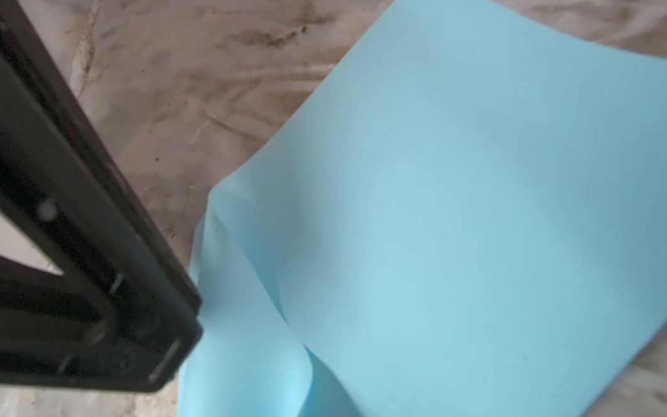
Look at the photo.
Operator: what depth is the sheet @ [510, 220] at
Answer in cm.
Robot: 10.3 centimeters
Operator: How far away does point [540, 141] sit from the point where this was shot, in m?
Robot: 0.108 meters
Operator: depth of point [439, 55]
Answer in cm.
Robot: 12.4 centimeters
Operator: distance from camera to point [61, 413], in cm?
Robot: 11.3 centimeters
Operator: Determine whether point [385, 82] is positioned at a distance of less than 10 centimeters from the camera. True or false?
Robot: false
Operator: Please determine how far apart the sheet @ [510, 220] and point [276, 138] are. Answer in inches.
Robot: 2.6 inches
